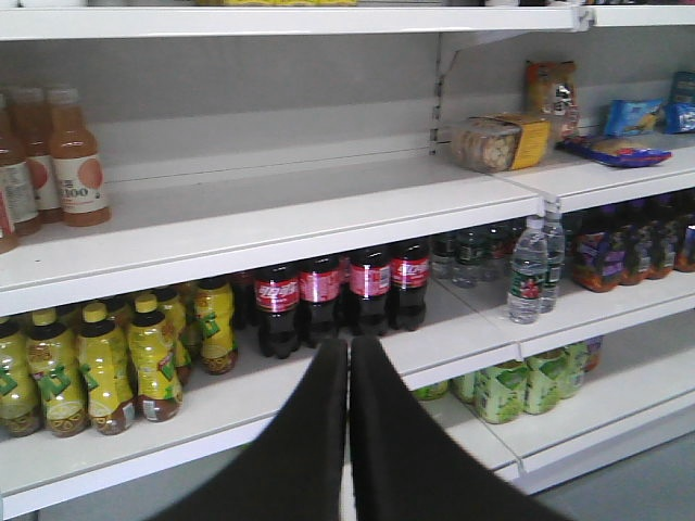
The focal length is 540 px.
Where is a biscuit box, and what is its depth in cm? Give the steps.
Pixel: (501, 141)
Edges: (452, 149), (549, 136)
Size in pixels = √((549 - 452)² + (149 - 136)²) = 98 px
Actual size ≈ 18.5 cm
Depth = focal length × actual size / size in pixels = 540 × 18.5 / 98 = 101.9 cm
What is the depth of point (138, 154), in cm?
95.0
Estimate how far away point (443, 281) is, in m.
1.268
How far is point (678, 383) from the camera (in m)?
1.322
